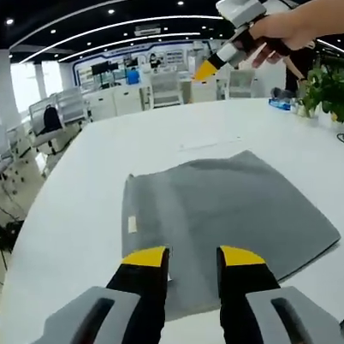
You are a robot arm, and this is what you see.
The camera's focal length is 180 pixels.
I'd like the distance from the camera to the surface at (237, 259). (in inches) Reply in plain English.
It's 3.4in away.
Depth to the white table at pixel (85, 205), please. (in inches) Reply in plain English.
The depth is 15.7in.
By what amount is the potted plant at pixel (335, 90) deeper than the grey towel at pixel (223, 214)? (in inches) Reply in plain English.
6.0in, approximately.
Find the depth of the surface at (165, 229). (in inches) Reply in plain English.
I'd say 12.5in.
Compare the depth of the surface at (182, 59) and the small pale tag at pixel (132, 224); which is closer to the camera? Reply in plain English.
The small pale tag at pixel (132, 224) is closer.
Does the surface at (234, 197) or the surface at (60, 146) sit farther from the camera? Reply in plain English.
The surface at (60, 146) sits farther back.
